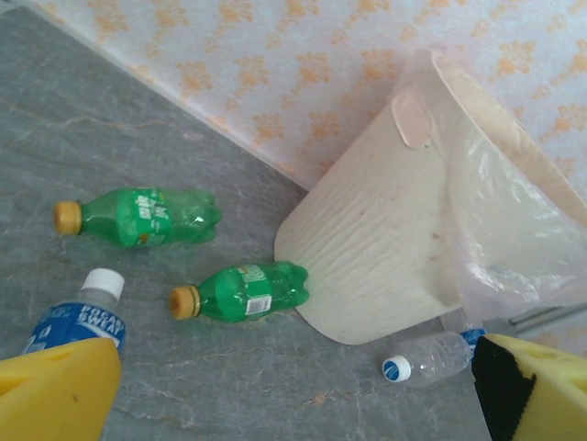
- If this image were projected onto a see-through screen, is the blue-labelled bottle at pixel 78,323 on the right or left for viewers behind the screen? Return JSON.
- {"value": "right"}
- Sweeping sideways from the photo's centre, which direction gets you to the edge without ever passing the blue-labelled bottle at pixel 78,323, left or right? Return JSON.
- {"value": "right"}
